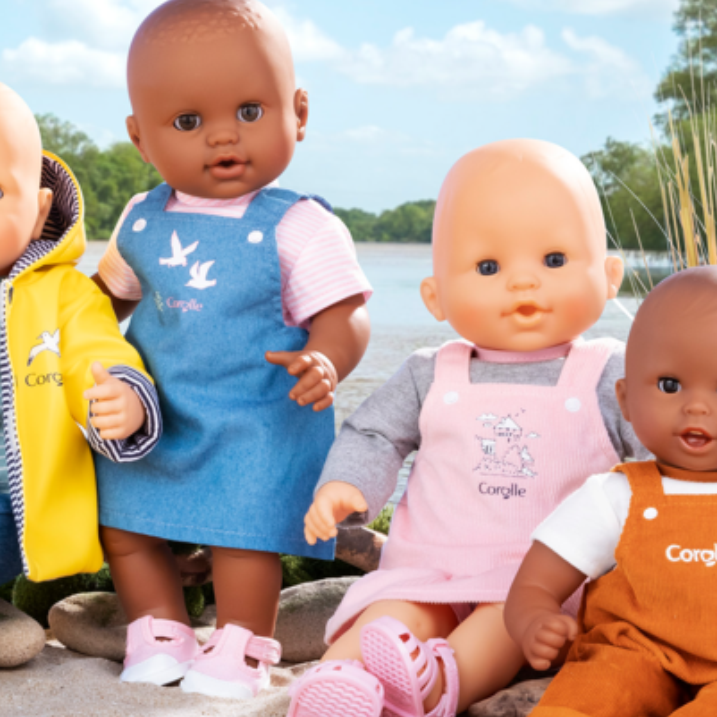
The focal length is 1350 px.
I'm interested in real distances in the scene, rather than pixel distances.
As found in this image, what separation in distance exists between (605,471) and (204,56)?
1303 millimetres

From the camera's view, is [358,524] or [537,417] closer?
[537,417]

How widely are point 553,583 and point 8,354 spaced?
4.51 ft

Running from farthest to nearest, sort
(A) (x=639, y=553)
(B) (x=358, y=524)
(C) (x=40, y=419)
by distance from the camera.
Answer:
(B) (x=358, y=524)
(C) (x=40, y=419)
(A) (x=639, y=553)

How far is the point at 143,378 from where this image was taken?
10.3 feet

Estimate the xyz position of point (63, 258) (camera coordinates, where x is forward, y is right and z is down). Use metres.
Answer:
(3.36, -0.74, -0.25)

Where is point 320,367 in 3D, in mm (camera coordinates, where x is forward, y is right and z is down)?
(3011, -84, 19)

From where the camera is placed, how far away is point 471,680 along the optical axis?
9.47 feet

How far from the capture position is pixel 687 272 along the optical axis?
2649 millimetres

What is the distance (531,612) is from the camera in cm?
267

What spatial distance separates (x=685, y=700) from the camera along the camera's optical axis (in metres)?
2.73

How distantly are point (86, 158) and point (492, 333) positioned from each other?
2131cm

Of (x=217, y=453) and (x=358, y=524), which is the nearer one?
(x=217, y=453)

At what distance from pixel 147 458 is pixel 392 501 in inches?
107

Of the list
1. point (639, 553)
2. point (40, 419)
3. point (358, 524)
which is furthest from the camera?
point (358, 524)

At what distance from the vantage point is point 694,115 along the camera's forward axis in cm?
442

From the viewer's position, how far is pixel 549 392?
3054mm

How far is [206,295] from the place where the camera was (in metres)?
3.23

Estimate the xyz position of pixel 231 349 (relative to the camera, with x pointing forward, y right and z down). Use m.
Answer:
(3.22, -0.30, -0.02)

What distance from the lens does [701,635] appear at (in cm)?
266

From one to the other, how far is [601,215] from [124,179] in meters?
14.3

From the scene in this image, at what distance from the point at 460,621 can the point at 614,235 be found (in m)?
1.07

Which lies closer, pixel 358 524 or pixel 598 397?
pixel 598 397
